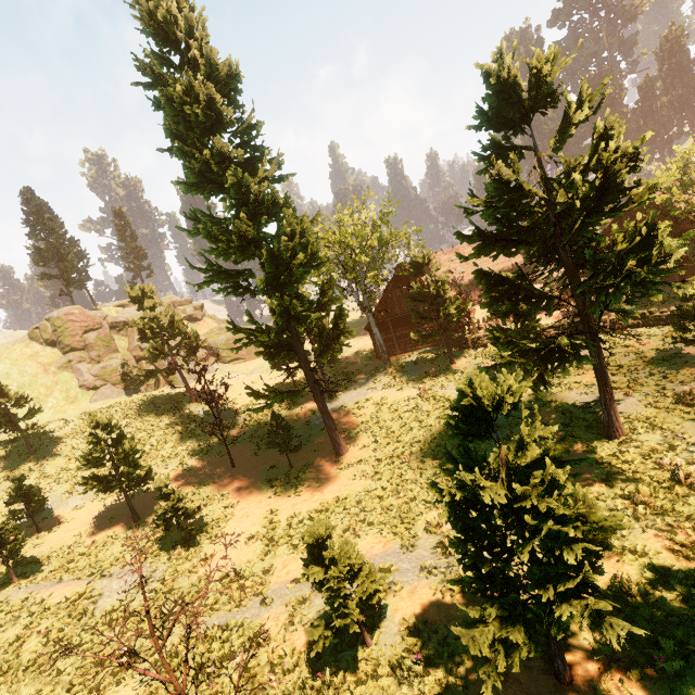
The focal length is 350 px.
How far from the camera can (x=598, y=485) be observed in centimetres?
1173

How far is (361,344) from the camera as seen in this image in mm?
43875

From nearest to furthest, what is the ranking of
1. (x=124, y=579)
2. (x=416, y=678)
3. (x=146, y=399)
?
(x=416, y=678), (x=124, y=579), (x=146, y=399)

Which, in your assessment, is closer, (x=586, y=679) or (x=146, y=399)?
(x=586, y=679)

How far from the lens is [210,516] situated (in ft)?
59.5

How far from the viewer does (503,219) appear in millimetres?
13586

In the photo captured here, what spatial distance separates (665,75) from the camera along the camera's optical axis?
6550 cm

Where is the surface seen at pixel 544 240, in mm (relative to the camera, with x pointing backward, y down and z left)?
(-12836, -3951, -7280)

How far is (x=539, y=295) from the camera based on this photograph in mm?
12719

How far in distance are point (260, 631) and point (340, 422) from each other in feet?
46.3

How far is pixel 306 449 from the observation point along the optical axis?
2267 cm

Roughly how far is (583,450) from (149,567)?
61.7 feet

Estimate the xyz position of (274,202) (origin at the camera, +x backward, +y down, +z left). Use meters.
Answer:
(-15.49, -6.46, 3.27)

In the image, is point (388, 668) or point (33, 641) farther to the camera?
point (33, 641)

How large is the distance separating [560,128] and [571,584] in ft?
40.6

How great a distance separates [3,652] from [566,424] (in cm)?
2213

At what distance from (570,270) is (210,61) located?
17416 millimetres

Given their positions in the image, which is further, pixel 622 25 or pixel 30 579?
pixel 622 25

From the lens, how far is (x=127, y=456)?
717 inches

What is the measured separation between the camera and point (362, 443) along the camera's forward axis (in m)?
20.9

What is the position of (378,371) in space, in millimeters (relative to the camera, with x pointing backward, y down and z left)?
(-30203, 2124, -2690)

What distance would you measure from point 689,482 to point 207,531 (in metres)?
18.9

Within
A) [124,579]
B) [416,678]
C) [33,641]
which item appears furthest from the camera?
[124,579]
